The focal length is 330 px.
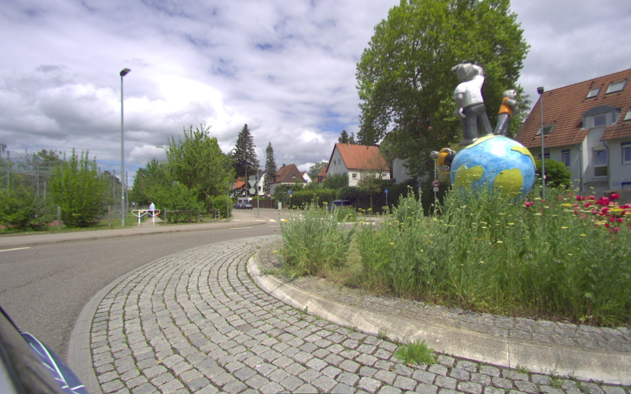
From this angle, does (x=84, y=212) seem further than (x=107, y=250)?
Yes

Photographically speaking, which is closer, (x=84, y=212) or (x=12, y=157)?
(x=84, y=212)

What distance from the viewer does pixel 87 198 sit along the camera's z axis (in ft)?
52.5

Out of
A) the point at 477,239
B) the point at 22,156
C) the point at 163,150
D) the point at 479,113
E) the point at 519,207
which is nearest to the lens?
the point at 477,239

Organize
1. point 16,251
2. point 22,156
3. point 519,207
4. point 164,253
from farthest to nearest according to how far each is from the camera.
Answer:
point 22,156 → point 16,251 → point 164,253 → point 519,207

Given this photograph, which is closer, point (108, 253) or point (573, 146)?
point (108, 253)

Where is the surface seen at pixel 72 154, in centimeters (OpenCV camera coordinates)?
(-1160, -195, 1596)

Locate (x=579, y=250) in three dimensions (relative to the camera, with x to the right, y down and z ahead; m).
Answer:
(2.69, 0.53, 3.27)

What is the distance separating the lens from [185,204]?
22.0 m

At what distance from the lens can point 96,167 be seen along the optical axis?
55.3ft

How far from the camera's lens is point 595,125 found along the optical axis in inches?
989

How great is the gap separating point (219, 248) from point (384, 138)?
32.3 metres

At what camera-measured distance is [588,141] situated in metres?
25.2

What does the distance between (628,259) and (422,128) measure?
36.0 metres

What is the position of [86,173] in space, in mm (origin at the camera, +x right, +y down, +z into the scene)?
(-11075, -1091, 16188)

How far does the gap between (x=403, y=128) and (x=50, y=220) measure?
3636 centimetres

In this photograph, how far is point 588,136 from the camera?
2525 centimetres

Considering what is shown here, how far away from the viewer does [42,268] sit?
7602 mm

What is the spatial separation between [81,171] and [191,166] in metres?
7.65

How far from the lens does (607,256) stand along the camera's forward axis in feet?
10.3

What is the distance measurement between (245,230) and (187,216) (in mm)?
5204

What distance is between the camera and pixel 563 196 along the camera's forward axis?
17.1 feet

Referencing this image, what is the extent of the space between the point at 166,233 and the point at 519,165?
581 inches
